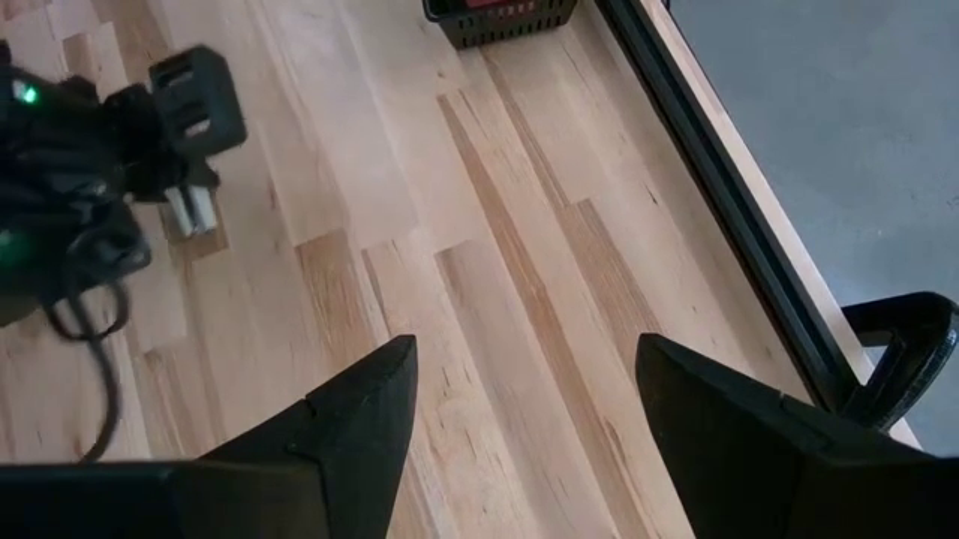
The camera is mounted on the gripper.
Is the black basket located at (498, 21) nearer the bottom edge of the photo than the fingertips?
No.
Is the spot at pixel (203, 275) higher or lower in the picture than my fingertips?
Higher.
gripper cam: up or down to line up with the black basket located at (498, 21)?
Up.
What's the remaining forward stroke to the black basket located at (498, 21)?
28.1 cm.
